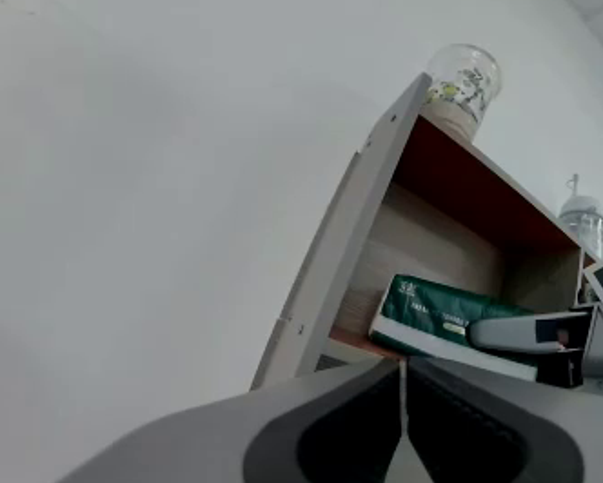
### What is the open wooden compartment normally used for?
It is normally used for storing things.

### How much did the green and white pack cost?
The photo can't show what the pack cost, so I can't tell.

### What depth does the camera see pixel (171, 195) at? Give it in metres.
From where the picture was taken, pixel (171, 195) is about 0.302 m away.

### Which is at less depth: pixel (364, 320) or pixel (569, 155)?
Of pixel (364, 320) and pixel (569, 155), the lower depth value goes to pixel (364, 320).

### Tell me the distance from the viewpoint to the pack near (449, 311). Give it in metres.
From the lens, the pack near (449, 311) is about 0.224 m away.

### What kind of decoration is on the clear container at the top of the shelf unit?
It has a printed design with dark and yellow details.

